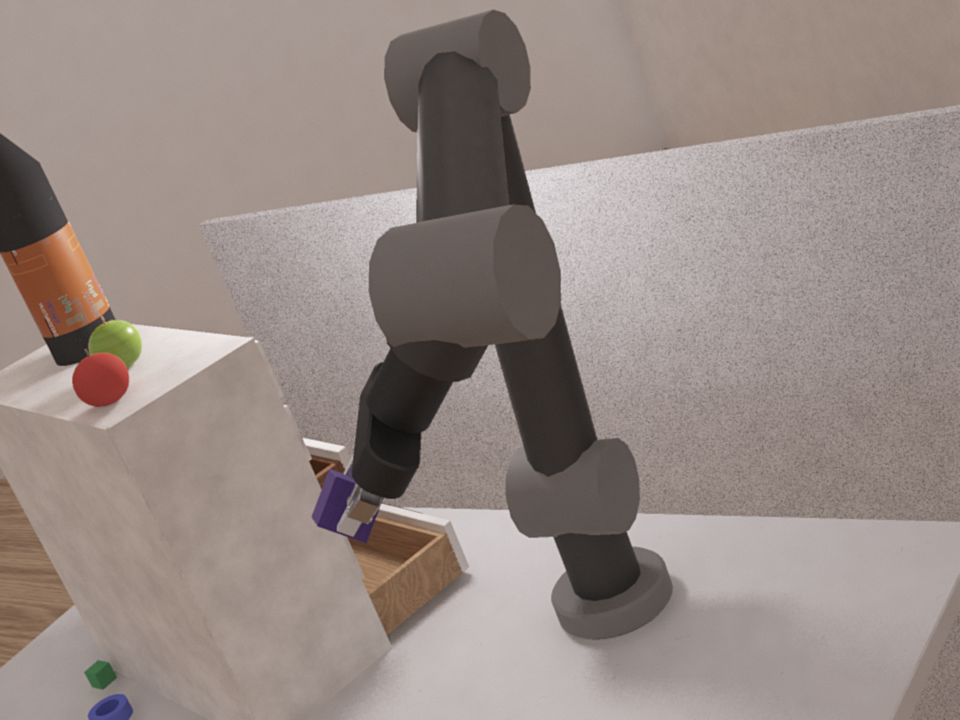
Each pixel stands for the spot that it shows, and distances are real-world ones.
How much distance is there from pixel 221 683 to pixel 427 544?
33.4 cm

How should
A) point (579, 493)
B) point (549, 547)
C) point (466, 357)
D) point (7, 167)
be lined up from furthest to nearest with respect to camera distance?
point (549, 547) > point (7, 167) > point (579, 493) > point (466, 357)

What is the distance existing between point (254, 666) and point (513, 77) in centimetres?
71.7

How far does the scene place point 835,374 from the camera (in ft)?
6.23

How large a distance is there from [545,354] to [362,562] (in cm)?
55.3

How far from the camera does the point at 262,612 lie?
164.0 centimetres

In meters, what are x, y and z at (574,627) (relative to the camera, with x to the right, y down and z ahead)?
(0.107, 0.303, 1.636)

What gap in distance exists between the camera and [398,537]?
75.12 inches

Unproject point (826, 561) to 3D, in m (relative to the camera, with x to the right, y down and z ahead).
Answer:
(0.387, 0.225, 1.614)

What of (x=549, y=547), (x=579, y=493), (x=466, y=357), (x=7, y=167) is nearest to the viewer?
(x=466, y=357)

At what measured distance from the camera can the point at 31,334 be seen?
4721 millimetres

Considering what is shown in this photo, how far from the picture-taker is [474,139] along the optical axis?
1276mm

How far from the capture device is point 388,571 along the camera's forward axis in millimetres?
1914

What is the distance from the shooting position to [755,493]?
207.5 cm

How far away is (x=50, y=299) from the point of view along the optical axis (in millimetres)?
1722

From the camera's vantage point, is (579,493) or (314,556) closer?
(579,493)

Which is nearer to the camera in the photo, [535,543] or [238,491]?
[238,491]

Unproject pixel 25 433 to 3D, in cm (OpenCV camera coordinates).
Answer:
(-53.5, 8.6, 170.1)

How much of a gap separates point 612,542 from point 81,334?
68.3 cm

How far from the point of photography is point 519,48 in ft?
4.94

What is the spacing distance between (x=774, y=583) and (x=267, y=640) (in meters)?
0.57

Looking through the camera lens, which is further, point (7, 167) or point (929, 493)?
point (929, 493)

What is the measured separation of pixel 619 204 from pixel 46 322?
0.76 metres
